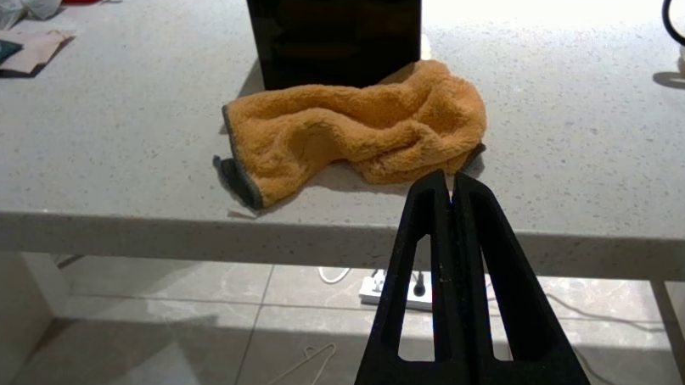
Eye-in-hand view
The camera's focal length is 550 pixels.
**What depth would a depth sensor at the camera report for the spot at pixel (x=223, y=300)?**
146.7 cm.

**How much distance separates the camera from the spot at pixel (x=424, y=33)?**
59.0 cm.

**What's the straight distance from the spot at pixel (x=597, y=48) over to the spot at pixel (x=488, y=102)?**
15.7 cm.

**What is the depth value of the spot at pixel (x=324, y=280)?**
146.3 cm.

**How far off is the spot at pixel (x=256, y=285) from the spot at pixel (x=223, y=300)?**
9.2 cm.

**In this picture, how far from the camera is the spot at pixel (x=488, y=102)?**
47.2 cm.

